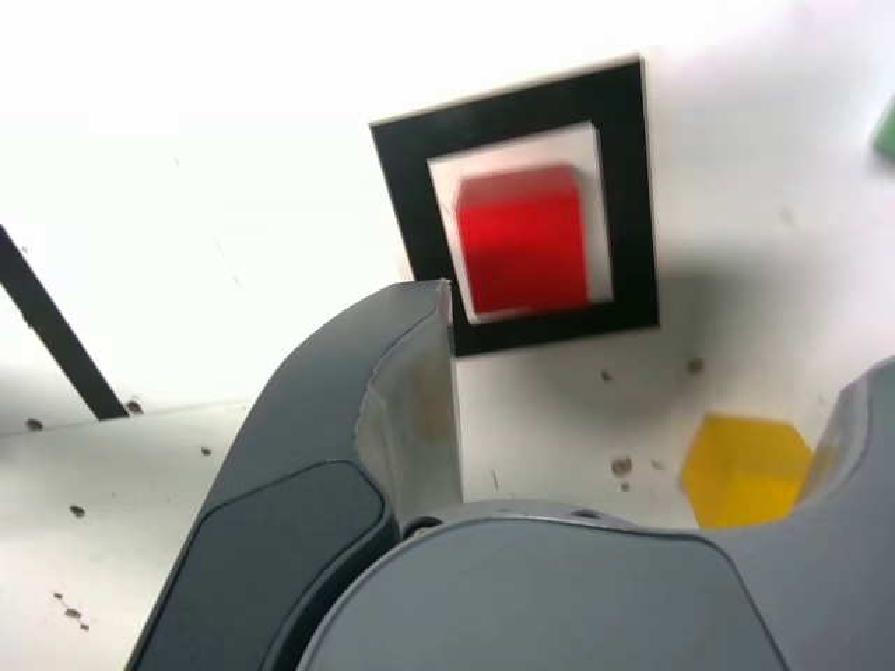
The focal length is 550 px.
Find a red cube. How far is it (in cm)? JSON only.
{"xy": [520, 224], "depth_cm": 17.6}
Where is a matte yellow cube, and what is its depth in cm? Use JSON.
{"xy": [747, 464], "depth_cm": 22.9}
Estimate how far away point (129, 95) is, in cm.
20.3
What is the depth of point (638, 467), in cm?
27.1
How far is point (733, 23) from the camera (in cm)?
17.5
